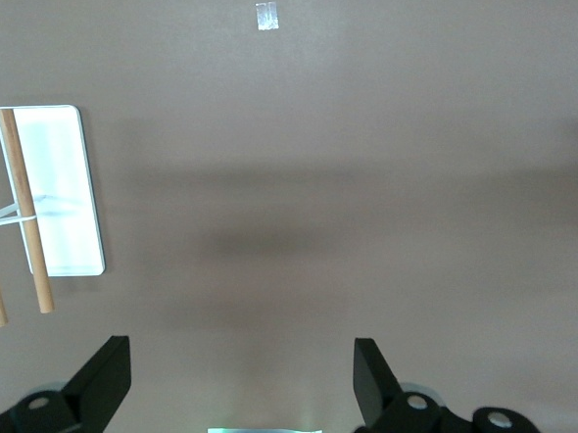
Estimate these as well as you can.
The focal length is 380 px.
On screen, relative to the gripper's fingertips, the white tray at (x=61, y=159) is higher.
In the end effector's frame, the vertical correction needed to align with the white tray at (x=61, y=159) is 89 mm up.
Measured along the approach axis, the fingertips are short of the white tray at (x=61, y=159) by 348 mm.
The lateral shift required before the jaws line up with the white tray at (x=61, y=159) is 266 mm to the left.
